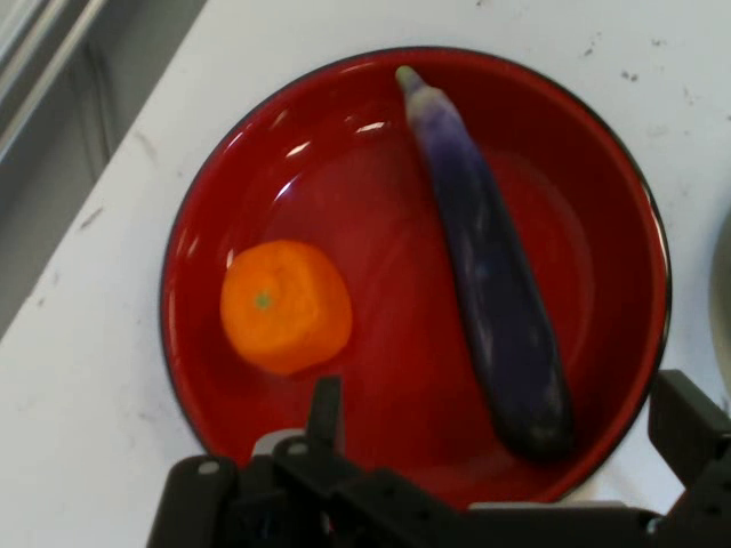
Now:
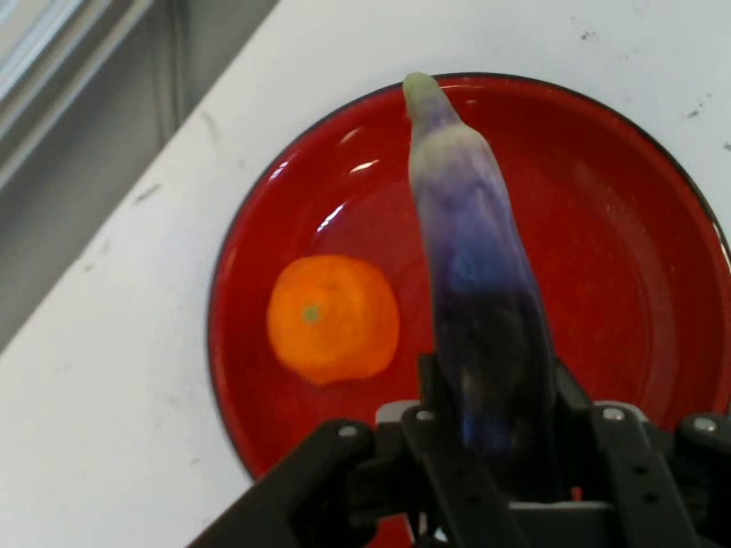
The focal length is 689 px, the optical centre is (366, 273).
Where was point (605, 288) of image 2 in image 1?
[541, 222]
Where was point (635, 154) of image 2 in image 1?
[542, 91]
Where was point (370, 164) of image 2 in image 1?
[303, 147]
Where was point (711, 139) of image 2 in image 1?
[609, 73]
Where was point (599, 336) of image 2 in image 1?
[543, 266]
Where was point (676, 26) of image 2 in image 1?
out of view
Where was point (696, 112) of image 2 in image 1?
[590, 50]
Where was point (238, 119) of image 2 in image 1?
[168, 133]
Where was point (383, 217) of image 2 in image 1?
[323, 197]
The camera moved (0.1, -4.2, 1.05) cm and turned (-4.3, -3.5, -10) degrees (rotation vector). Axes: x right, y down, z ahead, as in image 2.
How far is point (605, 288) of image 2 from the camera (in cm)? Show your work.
Match in image 1: (541, 222)
Lens distortion: small
Without the rotation = (541, 222) rotated by (4.3, 3.5, 10) degrees = (599, 204)
Shift in y = 204 - 288 = -84 px
Pixels from centre = 204 - 273 = -69 px
Depth = (focal length · move down - pixels from centre · move ahead) / shift = (689 · (-4.2) - (-69) · 1.05) / (-84) = (-2893.8 - (-72.45)) / (-84) = -2821.35 / (-84) = 33.6 cm
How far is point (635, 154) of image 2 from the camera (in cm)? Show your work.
Match in image 1: (542, 91)
Lens distortion: small
Without the rotation = (542, 91) rotated by (4.3, 3.5, 10) degrees = (627, 69)
Shift in y = 69 - 154 = -85 px
Pixels from centre = 69 - 273 = -204 px
Depth = (focal length · move down - pixels from centre · move ahead) / shift = (689 · (-4.2) - (-204) · 1.05) / (-85) = (-2893.8 - (-214.2)) / (-85) = -2679.6 / (-85) = 31.5 cm
